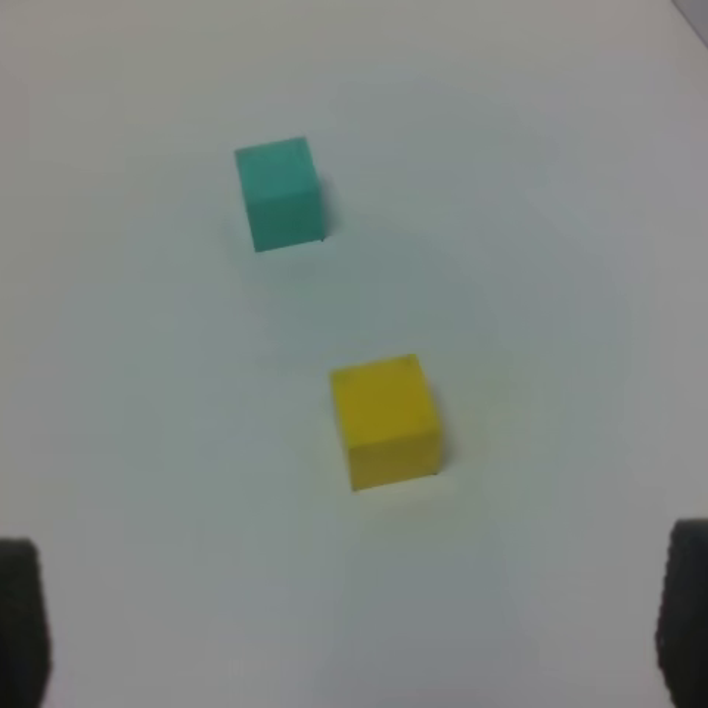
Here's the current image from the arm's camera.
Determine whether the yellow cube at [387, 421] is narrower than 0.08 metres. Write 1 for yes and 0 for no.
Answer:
1
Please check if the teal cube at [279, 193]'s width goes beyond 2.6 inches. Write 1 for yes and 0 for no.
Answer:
0
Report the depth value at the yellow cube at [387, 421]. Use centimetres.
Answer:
Roughly 37.2 centimetres.
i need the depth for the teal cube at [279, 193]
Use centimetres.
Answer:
Roughly 46.0 centimetres.
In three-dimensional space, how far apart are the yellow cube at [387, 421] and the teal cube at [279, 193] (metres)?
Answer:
Roughly 0.149 metres.
